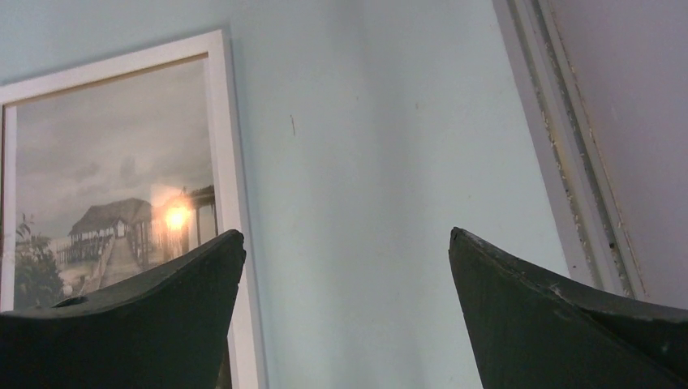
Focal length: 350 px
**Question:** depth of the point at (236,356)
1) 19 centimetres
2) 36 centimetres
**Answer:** 2)

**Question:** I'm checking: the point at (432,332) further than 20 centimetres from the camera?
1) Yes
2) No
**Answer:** 1)

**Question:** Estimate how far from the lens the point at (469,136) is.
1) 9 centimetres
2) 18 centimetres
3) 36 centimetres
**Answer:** 3)

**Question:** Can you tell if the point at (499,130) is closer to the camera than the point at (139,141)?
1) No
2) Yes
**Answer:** 2)

